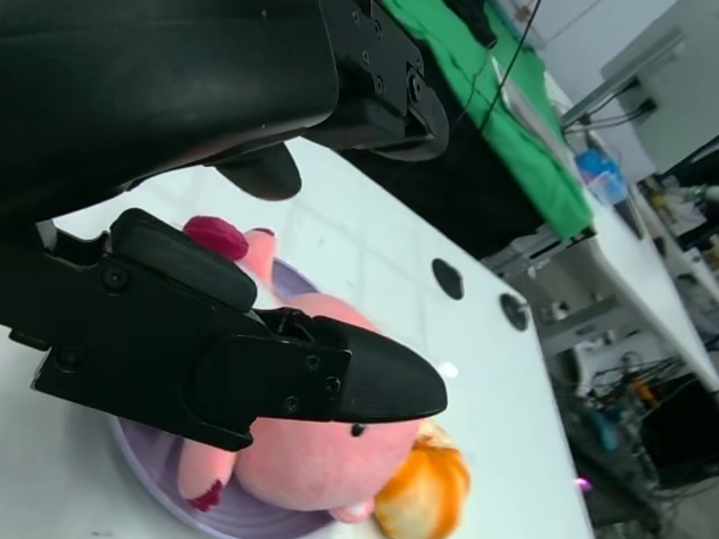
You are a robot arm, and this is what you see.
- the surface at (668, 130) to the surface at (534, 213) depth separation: 0.32m
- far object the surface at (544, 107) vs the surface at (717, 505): the surface at (717, 505)
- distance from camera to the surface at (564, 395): 1.20m
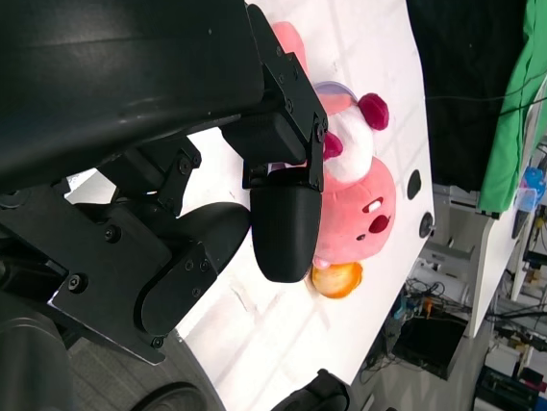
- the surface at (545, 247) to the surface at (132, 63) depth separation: 2.75m
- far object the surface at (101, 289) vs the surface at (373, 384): the surface at (373, 384)
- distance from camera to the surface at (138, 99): 0.07m
